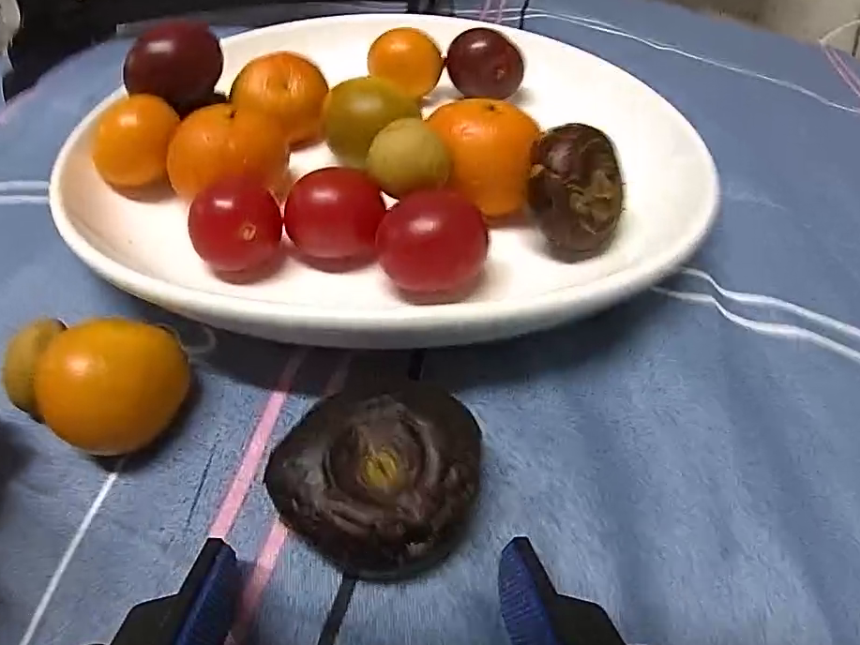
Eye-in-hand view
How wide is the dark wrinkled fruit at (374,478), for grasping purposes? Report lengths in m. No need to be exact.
0.04
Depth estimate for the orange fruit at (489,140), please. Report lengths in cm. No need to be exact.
17
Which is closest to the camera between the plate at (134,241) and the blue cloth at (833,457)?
blue cloth
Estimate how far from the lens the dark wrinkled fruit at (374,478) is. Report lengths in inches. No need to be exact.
5
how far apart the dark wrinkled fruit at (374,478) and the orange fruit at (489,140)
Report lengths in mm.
117
